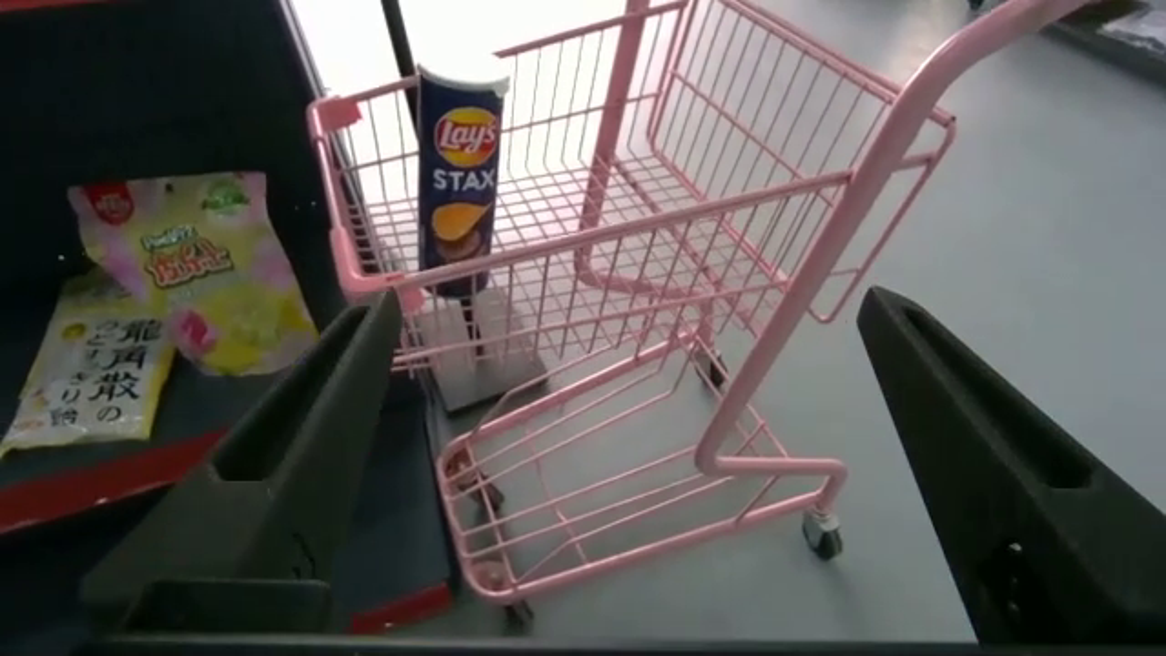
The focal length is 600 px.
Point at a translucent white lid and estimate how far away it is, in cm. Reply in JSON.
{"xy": [470, 71], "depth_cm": 43.0}
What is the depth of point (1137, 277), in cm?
159.4
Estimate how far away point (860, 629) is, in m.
0.989
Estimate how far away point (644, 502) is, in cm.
111.9
